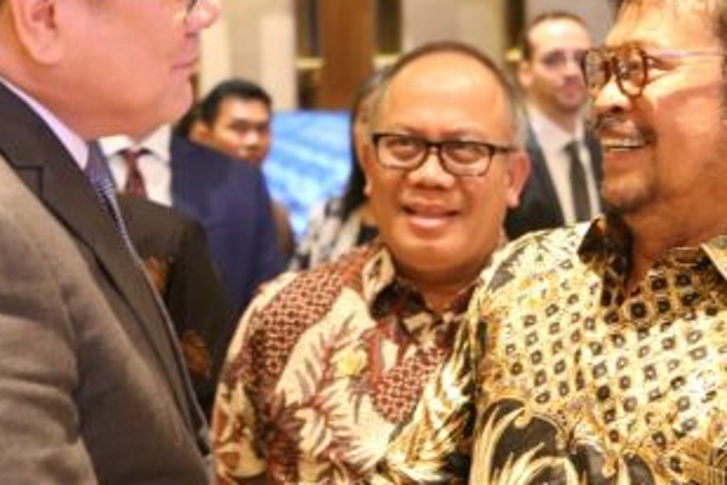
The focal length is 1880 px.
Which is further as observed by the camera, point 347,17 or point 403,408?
point 347,17

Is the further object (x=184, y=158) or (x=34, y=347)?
(x=184, y=158)

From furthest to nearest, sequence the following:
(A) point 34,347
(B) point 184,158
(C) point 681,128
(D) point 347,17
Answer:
(D) point 347,17, (B) point 184,158, (C) point 681,128, (A) point 34,347

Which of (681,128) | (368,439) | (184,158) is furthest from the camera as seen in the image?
(184,158)

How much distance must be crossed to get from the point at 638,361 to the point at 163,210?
1.92 meters

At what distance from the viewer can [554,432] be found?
1974 millimetres

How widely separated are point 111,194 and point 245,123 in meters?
5.31

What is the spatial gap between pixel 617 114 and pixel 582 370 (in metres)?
0.28

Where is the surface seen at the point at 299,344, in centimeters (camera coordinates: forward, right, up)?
(283, -10, -15)

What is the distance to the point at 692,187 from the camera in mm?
2010

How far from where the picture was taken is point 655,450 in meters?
1.90

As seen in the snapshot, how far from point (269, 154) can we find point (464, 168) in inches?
210

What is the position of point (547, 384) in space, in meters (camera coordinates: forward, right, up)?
(2.00, 0.20, -0.15)

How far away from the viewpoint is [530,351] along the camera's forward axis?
6.67ft

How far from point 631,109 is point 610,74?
48 millimetres

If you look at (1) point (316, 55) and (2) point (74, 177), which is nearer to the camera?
(2) point (74, 177)

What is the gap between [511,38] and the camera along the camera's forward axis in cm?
865

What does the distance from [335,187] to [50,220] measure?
6.43 metres

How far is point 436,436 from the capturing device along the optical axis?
7.01 ft

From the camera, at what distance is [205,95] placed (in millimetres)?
8212

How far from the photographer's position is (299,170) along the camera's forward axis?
26.9 ft

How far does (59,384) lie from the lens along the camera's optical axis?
1630 mm

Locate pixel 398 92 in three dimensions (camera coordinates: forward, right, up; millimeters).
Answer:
(2947, 55, 233)
